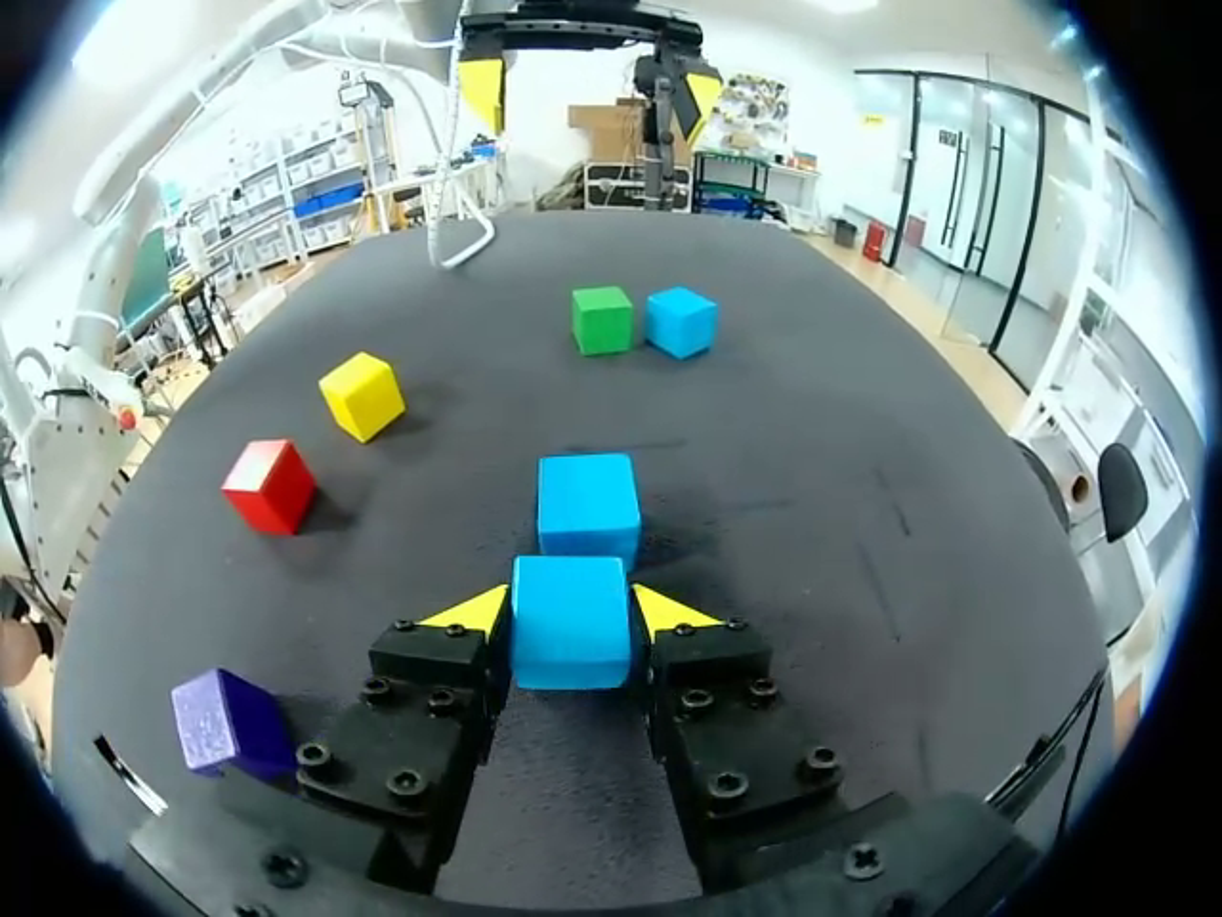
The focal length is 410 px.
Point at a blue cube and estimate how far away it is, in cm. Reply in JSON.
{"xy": [569, 600], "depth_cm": 9.5}
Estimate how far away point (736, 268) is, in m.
0.349
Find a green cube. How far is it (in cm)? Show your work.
Location: (604, 306)
Endpoints: (573, 323), (630, 319)
Apparent size = sqrt((630 - 573)^2 + (323 - 319)^2) = 57 px
Physical size ≈ 3.3 cm
Depth = focal length * physical size / apparent size = 410 * 3.3 / 57 = 23.7 cm
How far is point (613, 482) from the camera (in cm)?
12.5
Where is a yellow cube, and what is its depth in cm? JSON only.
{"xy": [363, 392], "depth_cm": 17.1}
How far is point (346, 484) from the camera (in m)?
0.163
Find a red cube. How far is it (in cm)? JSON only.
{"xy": [270, 486], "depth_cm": 12.7}
